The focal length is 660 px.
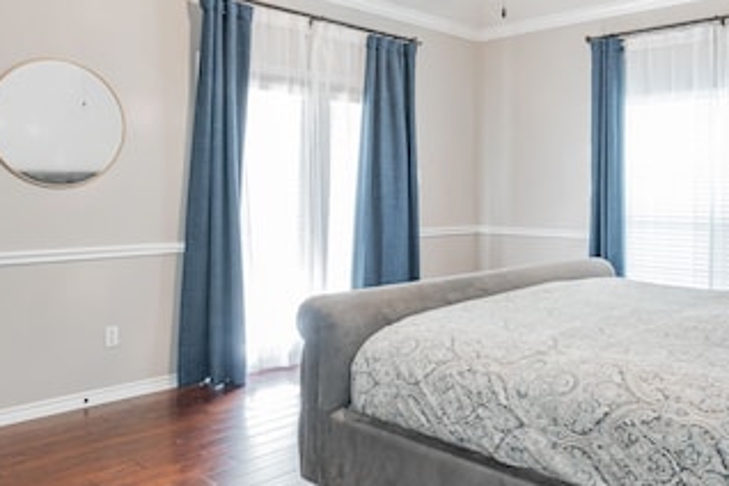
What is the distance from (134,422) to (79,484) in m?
0.73

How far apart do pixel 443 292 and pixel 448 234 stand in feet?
10.6

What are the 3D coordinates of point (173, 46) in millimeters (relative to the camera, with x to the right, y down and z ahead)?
(-1156, -1228, 4207)

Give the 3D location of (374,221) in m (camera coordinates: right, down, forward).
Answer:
(0.11, -0.18, 5.22)

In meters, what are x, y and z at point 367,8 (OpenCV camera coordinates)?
(0.05, -1.89, 5.19)

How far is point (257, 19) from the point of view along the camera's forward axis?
4.47 metres

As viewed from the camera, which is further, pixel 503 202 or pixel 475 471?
pixel 503 202

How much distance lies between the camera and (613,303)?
105 inches

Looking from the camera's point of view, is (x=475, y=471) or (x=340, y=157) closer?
(x=475, y=471)

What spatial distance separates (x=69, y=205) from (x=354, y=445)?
7.98ft

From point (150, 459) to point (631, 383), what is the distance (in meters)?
2.38

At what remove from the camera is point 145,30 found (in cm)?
410

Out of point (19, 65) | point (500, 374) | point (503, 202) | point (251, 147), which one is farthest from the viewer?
point (503, 202)

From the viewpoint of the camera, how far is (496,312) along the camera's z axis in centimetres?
249

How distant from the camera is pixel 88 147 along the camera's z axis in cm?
394

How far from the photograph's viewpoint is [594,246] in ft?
16.5

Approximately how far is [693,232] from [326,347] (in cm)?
333

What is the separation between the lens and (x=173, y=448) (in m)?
3.40

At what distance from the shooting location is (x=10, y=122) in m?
3.71

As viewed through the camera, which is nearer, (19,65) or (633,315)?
(633,315)

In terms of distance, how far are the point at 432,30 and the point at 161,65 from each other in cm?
248

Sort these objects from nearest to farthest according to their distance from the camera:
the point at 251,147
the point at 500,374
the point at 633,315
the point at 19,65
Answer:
1. the point at 500,374
2. the point at 633,315
3. the point at 19,65
4. the point at 251,147

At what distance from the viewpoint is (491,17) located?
573cm
